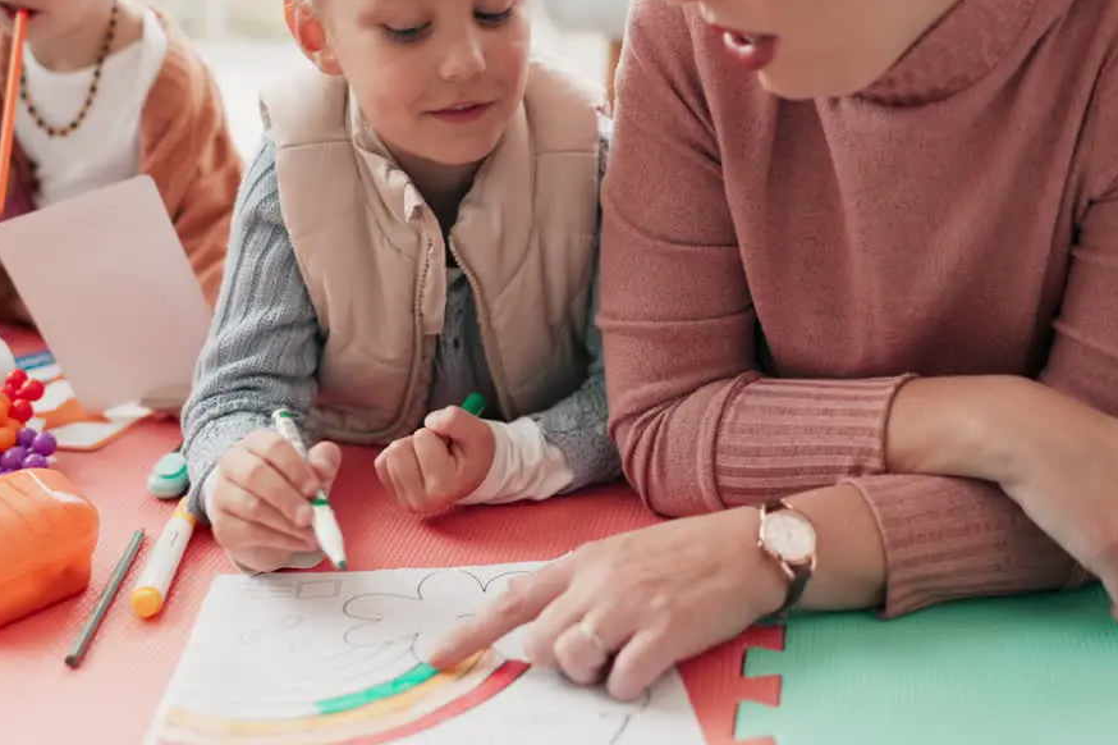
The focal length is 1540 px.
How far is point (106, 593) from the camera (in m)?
1.07
